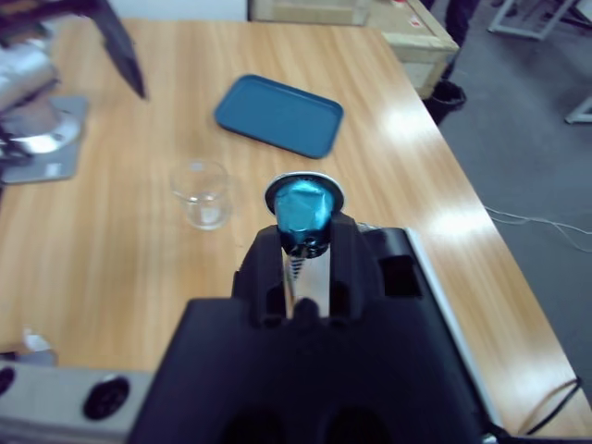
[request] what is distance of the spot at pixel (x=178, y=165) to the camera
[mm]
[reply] ~467 millimetres
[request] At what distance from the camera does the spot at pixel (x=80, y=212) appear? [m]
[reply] ~0.402 metres
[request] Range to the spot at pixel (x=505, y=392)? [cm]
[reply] ~37.9 centimetres
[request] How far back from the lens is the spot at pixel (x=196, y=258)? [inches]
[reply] ~15.7 inches
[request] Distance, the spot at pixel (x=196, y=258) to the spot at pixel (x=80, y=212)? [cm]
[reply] ~18.8 centimetres
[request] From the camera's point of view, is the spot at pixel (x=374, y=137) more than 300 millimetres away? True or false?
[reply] true
